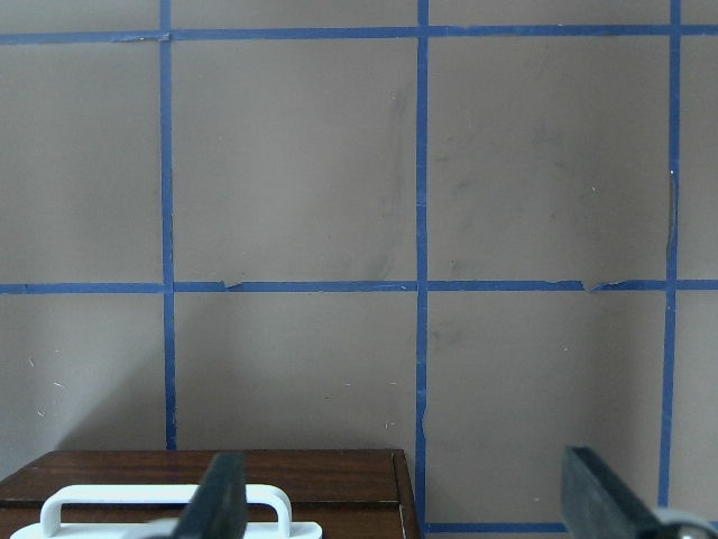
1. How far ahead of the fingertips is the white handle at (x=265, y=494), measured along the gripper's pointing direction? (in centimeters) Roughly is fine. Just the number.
18
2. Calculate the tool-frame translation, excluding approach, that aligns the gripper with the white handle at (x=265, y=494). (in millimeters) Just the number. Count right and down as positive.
-78, 111
